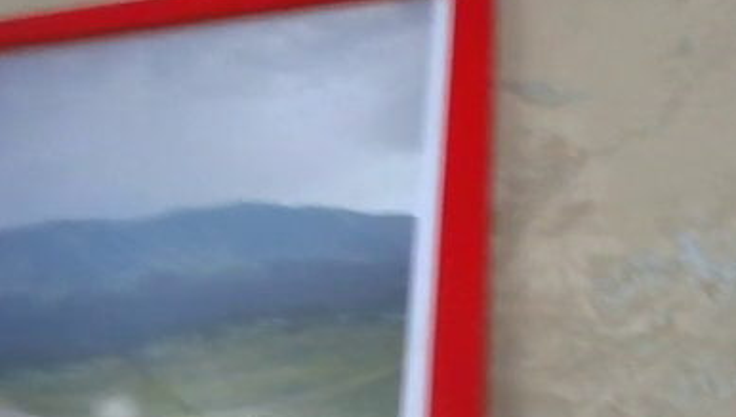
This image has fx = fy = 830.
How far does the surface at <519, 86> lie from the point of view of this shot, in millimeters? 394
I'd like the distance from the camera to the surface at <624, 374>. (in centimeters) 30.1
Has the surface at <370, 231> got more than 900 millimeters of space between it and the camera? Nope
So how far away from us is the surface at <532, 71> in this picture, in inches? 15.6
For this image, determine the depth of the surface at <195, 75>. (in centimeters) 46.6
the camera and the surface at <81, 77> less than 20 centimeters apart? Nope
